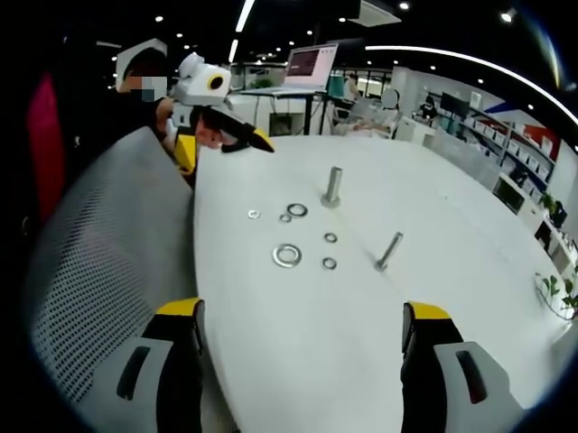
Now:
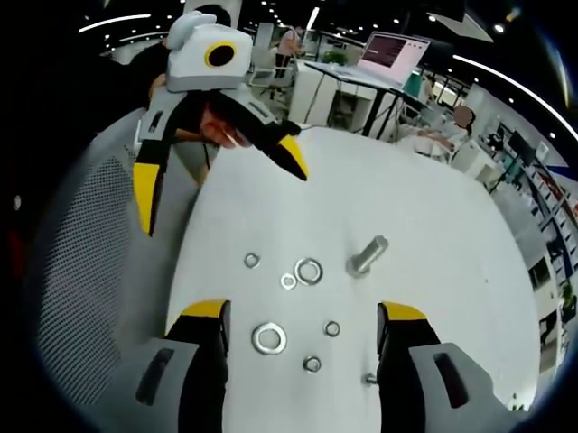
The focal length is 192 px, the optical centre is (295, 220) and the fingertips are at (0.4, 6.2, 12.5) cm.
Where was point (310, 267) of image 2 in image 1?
[296, 208]
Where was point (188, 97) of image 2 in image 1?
[194, 110]
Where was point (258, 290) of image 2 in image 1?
[265, 229]
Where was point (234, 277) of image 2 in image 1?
[244, 227]
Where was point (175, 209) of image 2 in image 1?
[181, 203]
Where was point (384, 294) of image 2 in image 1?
[358, 213]
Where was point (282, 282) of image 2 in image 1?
[280, 220]
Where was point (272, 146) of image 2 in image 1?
[249, 136]
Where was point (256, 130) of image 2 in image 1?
[237, 128]
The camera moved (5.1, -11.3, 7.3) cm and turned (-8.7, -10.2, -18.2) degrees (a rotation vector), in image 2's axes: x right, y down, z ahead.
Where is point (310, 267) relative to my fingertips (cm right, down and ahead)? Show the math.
Same point in image 1: (296, 208)
Lens distortion: small
Corrected for the turn = (296, 208) rotated by (8.7, 10.2, 18.2) degrees = (339, 185)
Shift in y = 185 − 267 = -82 px
Pixels from centre = 185 − 220 = -35 px
Depth = (focal length × move down − pixels from centre × move ahead) ÷ shift = (192 × (-11.3) − (-35) × 7.3) ÷ (-82) = (-2169.6 − (-255.5)) ÷ (-82) = -1914.1 ÷ (-82) = 23.3 cm
Right of the camera = (x − centre x) × depth ÷ focal length = (310 − 295) × 23.3 ÷ 192 = 1.8 cm
Down from the camera = (y − centre y) × depth ÷ focal length = (267 − 220) × 23.3 ÷ 192 = 5.7 cm
From the fingertips = (right, down, depth) − fingertips = (1.8, 5.7, 23.3) − (0.4, 6.2, 12.5) = (1.4, -0.5, 10.8) cm
Is that point where the fingertips would close? no
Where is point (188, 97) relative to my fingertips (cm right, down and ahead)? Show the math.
Same point in image 1: (194, 110)
Lens distortion: too large to triangulate
Depth ≈ 13.1 cm
Right of the camera ≈ -10.0 cm
Down from the camera ≈ -11.5 cm
From the fingertips = (right, down, depth) − fingertips = (-10.0, -11.5, 13.1) − (0.4, 6.2, 12.5) = (-10.4, -17.7, 0.6) cm
Is that point where the fingertips would close? no
